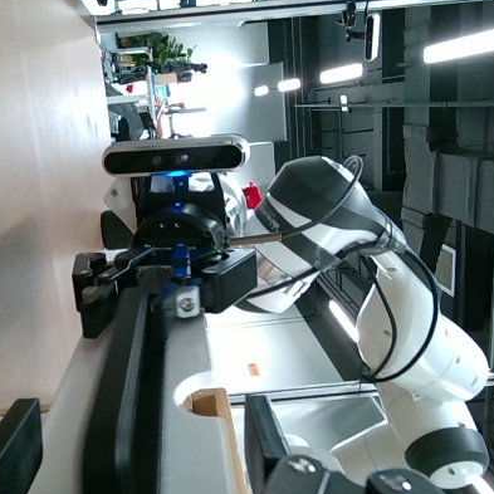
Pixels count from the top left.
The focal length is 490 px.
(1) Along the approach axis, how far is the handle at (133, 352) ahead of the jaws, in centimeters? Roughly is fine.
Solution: 5
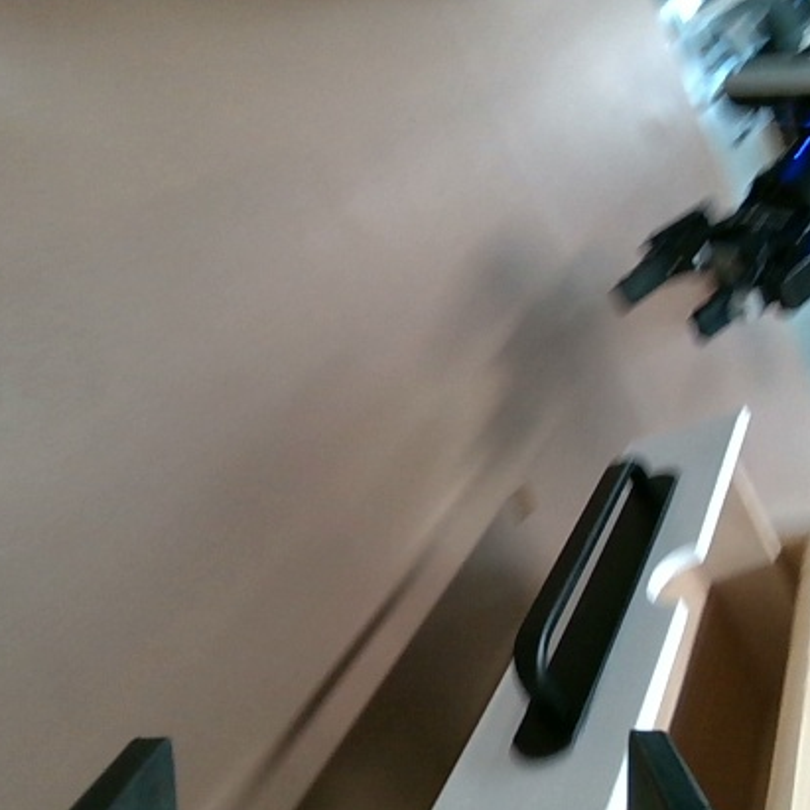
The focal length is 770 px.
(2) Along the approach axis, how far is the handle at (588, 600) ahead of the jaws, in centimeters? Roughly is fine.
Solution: 18
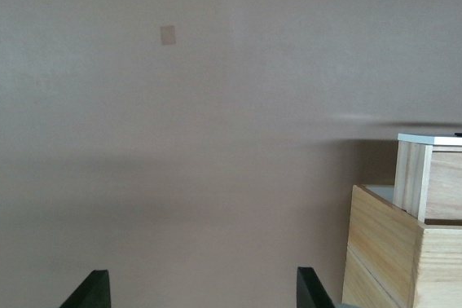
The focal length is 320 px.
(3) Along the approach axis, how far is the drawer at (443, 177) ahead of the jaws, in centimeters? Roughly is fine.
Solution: 26
